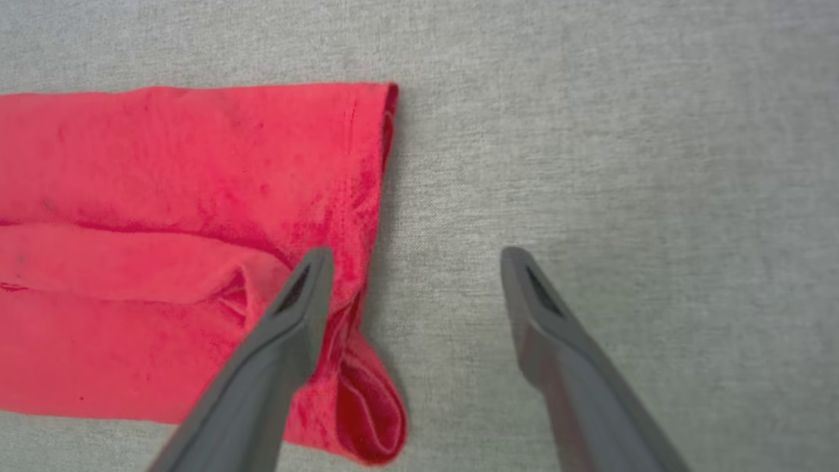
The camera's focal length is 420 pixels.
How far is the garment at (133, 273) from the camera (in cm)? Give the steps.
Physical span ≈ 14.2 cm
Edge pixels: (133, 91), (133, 418)
Span in pixels = 418 − 91 = 327 px
Depth = focal length × physical span ÷ span in pixels = 420 × 14.2 ÷ 327 = 18.2 cm
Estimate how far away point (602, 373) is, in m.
0.07
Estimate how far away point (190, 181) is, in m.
0.17
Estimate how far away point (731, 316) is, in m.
0.14
